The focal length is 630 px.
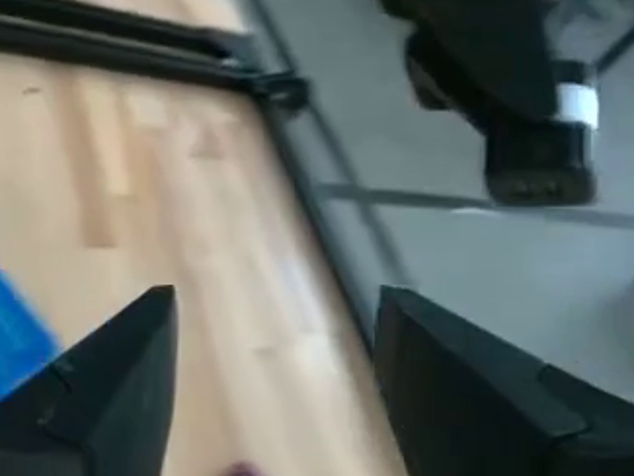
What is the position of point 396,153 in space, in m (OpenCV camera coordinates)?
(0.304, -0.337, 2.564)

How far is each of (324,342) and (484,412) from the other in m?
0.428

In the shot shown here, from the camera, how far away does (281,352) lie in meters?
0.472

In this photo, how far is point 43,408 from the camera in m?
0.062

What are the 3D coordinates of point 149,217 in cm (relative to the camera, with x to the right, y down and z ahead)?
(-13.1, -1.6, 48.1)

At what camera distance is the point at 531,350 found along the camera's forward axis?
7.244 feet

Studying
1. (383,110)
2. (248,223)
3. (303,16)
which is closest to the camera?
(248,223)

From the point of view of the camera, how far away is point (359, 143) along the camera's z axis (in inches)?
97.50

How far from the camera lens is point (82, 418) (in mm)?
61

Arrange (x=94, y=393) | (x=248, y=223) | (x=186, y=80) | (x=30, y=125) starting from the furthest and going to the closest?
(x=186, y=80), (x=248, y=223), (x=30, y=125), (x=94, y=393)

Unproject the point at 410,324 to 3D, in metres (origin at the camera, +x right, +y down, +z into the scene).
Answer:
(0.013, 0.013, 0.096)

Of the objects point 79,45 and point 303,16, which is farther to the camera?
point 303,16

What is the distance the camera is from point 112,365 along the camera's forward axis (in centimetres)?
7.3

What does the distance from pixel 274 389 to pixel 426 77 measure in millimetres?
261

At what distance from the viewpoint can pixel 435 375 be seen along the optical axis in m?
0.089

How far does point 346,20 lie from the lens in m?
3.126

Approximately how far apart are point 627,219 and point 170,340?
3.511 metres

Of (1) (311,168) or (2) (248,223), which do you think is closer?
(2) (248,223)

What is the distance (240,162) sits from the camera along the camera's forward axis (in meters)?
0.582

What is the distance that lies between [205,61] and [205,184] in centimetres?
16.0

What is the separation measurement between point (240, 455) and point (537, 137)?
0.936 ft

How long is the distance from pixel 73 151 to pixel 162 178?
0.249 feet

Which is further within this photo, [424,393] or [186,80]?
[186,80]
